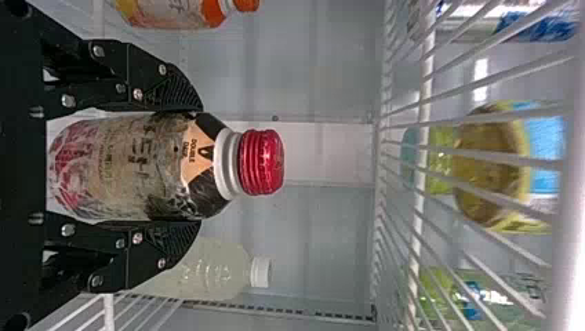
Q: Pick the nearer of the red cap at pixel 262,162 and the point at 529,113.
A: point at 529,113
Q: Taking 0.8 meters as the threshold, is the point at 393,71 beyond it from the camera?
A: No
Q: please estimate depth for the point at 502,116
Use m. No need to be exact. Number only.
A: 0.12
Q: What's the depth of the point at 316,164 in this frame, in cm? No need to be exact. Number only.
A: 42
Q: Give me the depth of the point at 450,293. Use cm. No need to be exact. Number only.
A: 26
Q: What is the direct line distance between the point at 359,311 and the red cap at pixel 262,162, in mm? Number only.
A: 382
